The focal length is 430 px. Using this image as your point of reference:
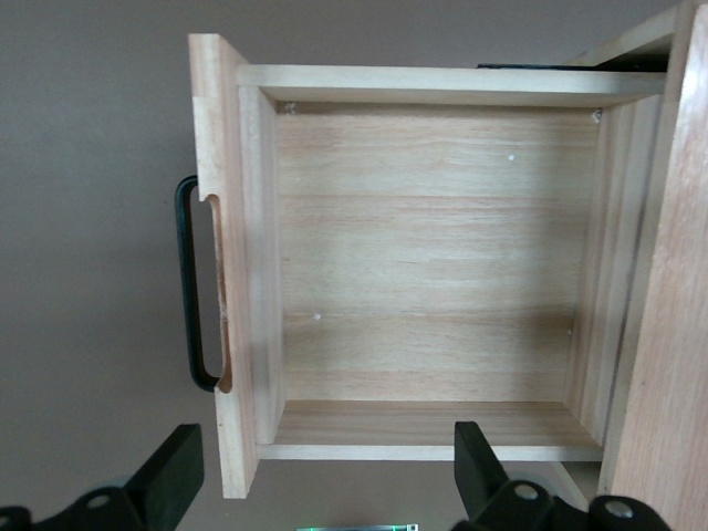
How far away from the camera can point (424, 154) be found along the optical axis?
34.6 cm

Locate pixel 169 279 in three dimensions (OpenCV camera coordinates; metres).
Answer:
(-0.257, 0.010, 0.587)

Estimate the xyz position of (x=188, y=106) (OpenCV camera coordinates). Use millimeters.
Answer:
(-211, -207, 534)

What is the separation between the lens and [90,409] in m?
0.631

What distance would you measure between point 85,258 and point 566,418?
1.989 ft

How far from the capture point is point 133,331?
0.604 m

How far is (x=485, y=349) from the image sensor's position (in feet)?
1.276

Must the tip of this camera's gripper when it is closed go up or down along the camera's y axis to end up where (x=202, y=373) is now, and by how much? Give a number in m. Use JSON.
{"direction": "down", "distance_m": 0.028}

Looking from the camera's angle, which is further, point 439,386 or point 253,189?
point 439,386

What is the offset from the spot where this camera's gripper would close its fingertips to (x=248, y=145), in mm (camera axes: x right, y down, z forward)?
(-59, -135, 116)

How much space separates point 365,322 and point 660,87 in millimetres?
269

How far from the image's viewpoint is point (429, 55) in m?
0.522

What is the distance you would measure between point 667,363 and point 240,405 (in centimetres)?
27.4

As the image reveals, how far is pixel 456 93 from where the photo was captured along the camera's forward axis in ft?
0.942

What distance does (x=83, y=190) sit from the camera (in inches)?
21.92

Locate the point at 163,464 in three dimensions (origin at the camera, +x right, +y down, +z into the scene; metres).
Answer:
(-0.054, 0.054, 0.119)

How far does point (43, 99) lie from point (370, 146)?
454 millimetres

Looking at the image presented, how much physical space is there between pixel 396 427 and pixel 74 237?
0.495 meters

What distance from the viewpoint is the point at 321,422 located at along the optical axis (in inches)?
14.41

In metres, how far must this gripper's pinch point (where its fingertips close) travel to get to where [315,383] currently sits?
0.239

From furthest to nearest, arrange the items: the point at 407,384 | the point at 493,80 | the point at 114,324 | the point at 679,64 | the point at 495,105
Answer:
the point at 114,324 → the point at 407,384 → the point at 495,105 → the point at 493,80 → the point at 679,64

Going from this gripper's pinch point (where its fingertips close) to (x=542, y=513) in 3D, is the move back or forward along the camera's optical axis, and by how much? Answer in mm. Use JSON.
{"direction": "back", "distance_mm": 69}

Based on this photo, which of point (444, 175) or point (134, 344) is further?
point (134, 344)

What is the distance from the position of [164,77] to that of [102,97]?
0.271 feet

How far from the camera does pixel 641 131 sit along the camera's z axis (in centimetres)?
28.7

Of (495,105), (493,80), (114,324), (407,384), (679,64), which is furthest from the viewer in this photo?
(114,324)
